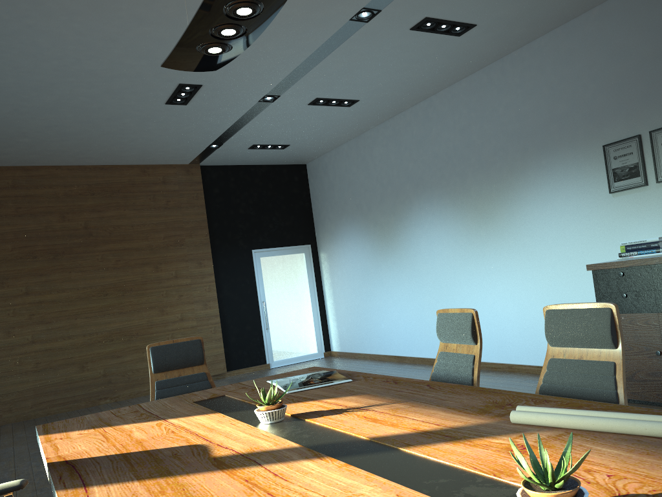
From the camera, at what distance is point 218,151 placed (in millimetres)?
9210

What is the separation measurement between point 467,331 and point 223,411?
141 centimetres

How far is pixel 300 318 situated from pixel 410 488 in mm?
9235

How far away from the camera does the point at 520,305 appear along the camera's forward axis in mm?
6842

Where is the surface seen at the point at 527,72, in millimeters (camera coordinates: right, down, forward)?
(2192, -2256, 6397)

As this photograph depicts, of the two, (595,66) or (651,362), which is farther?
(595,66)

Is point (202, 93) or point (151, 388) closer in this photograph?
point (151, 388)

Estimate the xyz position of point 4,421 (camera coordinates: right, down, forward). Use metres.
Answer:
(-4.63, 2.08, 8.12)

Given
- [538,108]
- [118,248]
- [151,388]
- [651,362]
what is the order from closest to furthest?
1. [151,388]
2. [651,362]
3. [538,108]
4. [118,248]

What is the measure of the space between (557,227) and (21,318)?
24.2 feet

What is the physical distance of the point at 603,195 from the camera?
18.9 feet

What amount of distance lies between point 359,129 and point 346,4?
411 cm

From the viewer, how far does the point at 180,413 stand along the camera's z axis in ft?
9.86

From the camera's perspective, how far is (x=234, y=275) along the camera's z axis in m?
10.1

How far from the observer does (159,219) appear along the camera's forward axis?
372 inches

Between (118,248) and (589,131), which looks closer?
(589,131)

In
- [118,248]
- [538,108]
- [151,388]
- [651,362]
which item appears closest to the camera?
[151,388]

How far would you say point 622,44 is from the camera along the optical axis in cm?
542

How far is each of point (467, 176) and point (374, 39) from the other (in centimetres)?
238

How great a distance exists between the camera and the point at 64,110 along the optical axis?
6512 mm

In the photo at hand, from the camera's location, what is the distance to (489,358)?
290 inches

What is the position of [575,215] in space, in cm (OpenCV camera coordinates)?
(259, -63, 607)

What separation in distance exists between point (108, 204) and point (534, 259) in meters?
6.44
